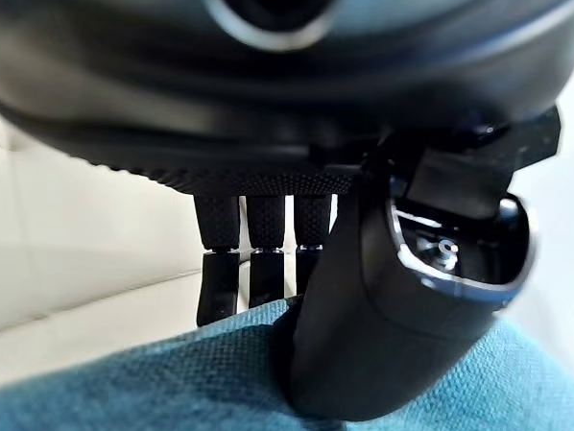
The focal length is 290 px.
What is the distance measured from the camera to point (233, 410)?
0.234 feet

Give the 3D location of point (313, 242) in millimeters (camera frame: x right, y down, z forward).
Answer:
(13, 13, 142)

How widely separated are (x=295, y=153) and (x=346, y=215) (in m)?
0.018

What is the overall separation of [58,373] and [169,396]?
1.17 inches

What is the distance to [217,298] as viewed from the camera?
0.131m

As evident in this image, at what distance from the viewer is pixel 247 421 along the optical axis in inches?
2.78

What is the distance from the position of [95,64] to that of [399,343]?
0.076m

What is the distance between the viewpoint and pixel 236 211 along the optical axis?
0.135 metres

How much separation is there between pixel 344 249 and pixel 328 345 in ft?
0.080

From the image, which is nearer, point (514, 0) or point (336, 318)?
point (514, 0)

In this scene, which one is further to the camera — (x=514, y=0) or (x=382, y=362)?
(x=382, y=362)

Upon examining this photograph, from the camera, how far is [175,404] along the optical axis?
0.230 ft

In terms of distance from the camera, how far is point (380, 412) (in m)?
0.070

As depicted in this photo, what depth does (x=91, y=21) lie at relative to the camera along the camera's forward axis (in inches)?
1.84

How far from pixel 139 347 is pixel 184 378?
0.016m

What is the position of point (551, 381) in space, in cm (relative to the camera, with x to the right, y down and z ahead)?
(9.3, 5.9, 9.4)

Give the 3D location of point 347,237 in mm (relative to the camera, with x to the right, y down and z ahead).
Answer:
(14, 5, 64)

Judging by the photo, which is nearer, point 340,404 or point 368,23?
point 368,23

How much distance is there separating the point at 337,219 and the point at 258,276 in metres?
0.080

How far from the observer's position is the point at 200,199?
12.4 cm

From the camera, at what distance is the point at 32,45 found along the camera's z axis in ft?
0.163
